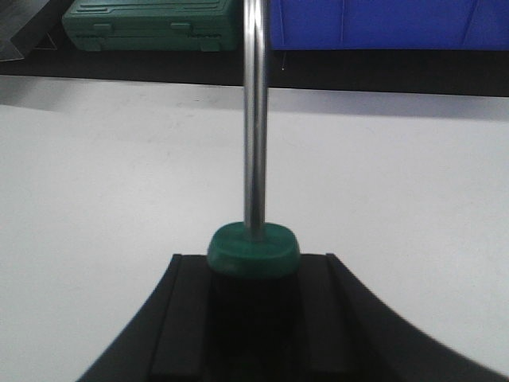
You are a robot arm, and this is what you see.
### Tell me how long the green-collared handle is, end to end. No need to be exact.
2 cm

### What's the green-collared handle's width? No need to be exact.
1 cm

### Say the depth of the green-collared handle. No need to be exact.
9 cm

